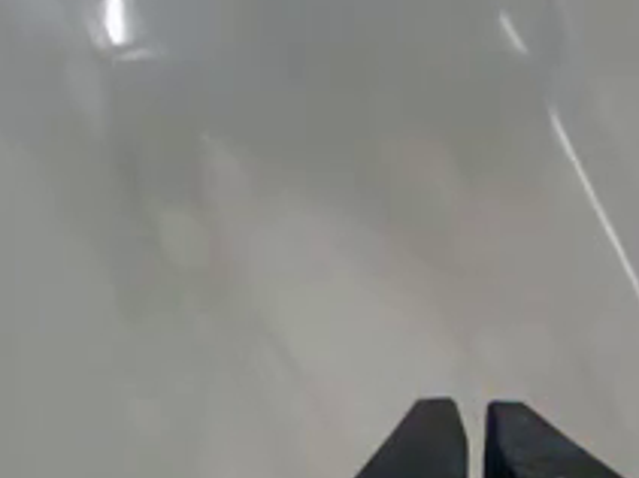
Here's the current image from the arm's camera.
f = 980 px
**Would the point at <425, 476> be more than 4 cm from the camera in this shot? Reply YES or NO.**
YES

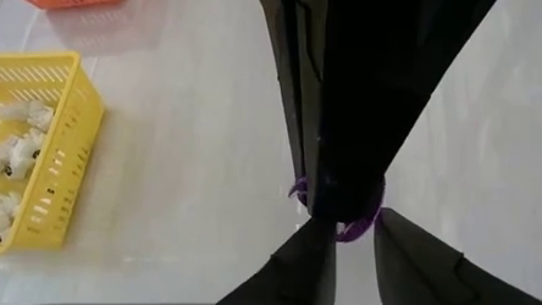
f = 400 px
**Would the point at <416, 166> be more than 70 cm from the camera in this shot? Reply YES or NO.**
NO

